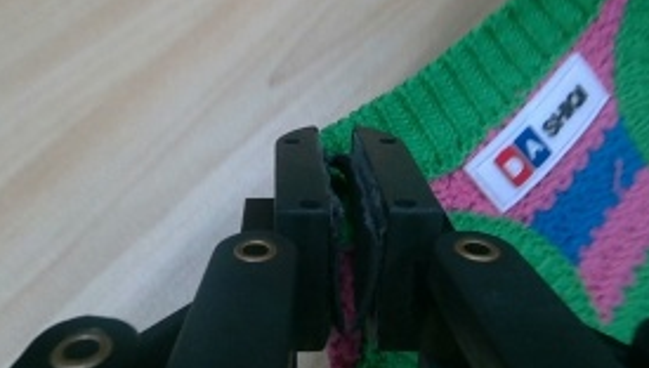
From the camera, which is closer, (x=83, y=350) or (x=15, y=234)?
(x=83, y=350)

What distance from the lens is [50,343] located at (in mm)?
61

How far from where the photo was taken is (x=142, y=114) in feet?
0.56

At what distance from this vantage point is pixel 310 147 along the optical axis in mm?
104

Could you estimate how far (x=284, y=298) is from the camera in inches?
2.59

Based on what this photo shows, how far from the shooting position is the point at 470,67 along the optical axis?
118mm

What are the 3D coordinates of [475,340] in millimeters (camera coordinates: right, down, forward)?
(18, 19, 62)

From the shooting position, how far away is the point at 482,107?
0.12 metres

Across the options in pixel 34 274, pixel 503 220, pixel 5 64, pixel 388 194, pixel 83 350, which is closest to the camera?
pixel 83 350

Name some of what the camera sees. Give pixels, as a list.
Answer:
- striped knitted garment (624, 133)

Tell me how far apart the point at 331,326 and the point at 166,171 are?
0.09m

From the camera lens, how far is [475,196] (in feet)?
0.37

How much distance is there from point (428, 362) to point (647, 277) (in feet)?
0.27

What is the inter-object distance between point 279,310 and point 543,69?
0.321ft

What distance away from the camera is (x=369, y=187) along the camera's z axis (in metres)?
0.09

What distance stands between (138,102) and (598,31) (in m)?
0.14

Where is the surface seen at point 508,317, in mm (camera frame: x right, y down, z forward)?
(22, 16, 62)

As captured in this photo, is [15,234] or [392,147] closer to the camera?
[392,147]
